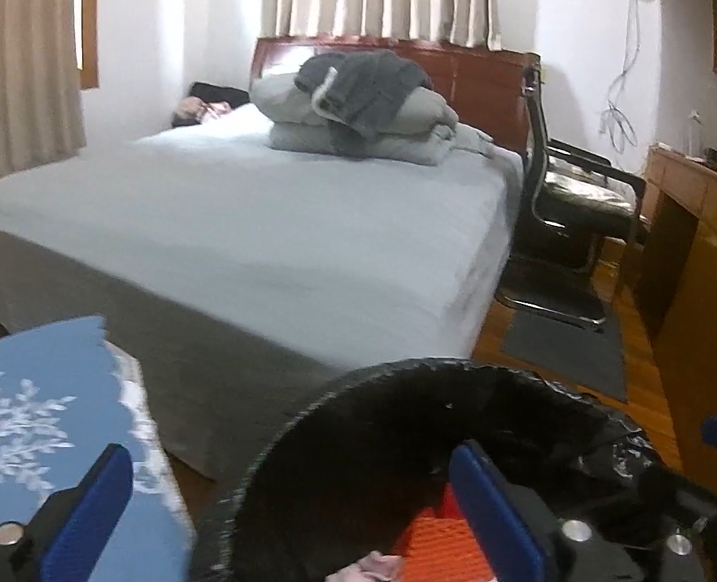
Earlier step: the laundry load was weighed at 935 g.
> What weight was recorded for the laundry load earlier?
The laundry load was recorded at 935 g.
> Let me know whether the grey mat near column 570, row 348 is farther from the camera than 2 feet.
yes
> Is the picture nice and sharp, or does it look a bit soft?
It looks a bit soft and grainy, without much fine detail.
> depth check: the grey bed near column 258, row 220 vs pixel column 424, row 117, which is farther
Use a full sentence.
Of the grey bed near column 258, row 220 and pixel column 424, row 117, the more distant from the viewpoint is pixel column 424, row 117.
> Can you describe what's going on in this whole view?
This is a bedroom with a large bed covered in a pale grey sheet, with folded grey bedding piled near a wooden headboard. A black chair stands by a wooden desk on the right, and there are curtains along the back and left. In the foreground, gripper fingers reach over a black-lined container with some red and pink items inside, next to a blue cloth with a white snowflake pattern.
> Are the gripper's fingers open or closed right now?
Open, spread wide apart
